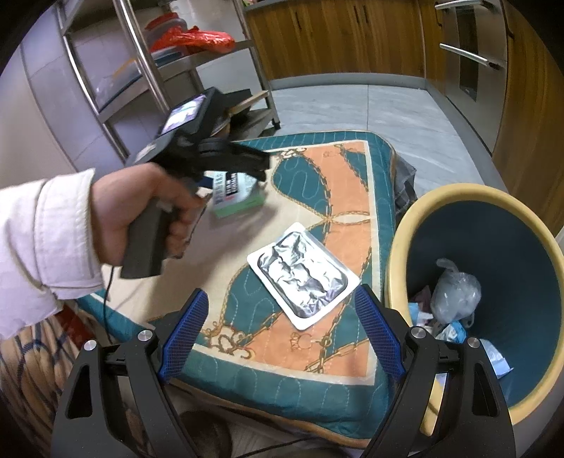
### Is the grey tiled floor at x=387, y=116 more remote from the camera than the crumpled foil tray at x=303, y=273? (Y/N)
Y

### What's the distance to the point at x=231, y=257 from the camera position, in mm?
Maybe 238 millimeters.

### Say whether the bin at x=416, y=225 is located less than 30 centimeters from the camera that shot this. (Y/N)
Y

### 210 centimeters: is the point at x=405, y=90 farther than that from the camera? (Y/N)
N

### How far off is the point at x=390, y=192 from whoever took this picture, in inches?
9.8 inches, roughly.

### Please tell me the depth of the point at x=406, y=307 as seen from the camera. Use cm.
Somewhere near 12.8 centimeters.

